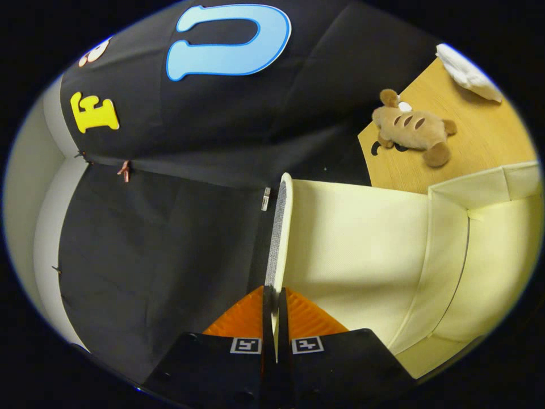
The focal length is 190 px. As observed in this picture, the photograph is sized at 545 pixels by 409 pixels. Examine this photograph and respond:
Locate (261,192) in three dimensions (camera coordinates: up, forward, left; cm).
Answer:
(5.8, 80.5, 4.6)

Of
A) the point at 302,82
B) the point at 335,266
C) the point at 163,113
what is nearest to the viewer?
the point at 335,266

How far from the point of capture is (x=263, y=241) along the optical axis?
0.730m

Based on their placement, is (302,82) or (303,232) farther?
(302,82)

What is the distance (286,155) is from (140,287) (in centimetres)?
88.1

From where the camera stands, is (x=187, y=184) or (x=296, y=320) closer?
(x=296, y=320)

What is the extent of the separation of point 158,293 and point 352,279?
30.10 inches

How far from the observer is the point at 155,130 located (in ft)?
1.812

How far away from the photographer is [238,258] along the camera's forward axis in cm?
69.0

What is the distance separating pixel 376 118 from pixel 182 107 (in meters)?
0.581

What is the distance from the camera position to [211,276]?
64.4 centimetres

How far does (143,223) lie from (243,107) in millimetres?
664

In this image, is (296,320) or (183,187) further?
(183,187)

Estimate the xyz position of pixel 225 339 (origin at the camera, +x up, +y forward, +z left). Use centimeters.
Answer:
(-6.9, 6.1, 2.2)

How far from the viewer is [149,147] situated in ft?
2.091

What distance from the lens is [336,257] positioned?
0.162 m

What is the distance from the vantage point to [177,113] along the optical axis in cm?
48.9

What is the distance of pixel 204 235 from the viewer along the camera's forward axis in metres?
0.700

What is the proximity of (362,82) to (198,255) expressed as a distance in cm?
86.7

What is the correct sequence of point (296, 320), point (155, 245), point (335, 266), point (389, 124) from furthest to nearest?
point (155, 245) > point (389, 124) > point (335, 266) > point (296, 320)

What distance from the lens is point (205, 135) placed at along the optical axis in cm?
60.1

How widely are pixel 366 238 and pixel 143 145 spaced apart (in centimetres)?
85.2

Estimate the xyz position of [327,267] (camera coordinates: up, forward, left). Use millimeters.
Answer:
(-67, 160, -52)
